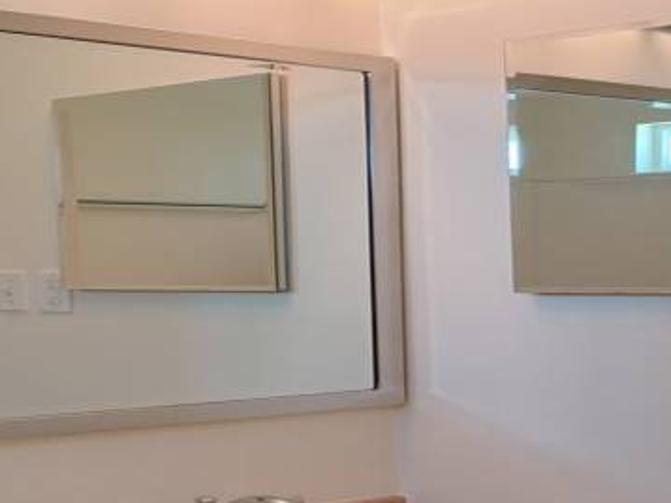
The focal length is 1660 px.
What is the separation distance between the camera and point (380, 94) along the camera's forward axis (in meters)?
2.55

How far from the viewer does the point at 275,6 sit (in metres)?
2.48

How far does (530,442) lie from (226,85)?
0.67m

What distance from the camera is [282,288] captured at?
8.05 ft

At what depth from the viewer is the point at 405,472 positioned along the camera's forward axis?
101 inches

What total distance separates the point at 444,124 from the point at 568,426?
0.50 metres

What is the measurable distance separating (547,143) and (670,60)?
0.73 feet

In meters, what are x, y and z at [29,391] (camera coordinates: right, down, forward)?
(-0.40, 0.18, 2.16)

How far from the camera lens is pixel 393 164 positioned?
2557mm

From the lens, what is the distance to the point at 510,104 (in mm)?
2351

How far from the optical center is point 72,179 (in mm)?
2213

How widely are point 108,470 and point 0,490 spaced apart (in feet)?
0.54

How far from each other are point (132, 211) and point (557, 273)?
591mm

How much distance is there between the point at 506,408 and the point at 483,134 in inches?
15.8

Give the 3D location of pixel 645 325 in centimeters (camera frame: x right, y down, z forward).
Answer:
(42, 10, 223)

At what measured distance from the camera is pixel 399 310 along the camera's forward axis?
2.55 meters

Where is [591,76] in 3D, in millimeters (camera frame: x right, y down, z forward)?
(344, -237, 2241)

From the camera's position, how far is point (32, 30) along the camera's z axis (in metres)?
2.18
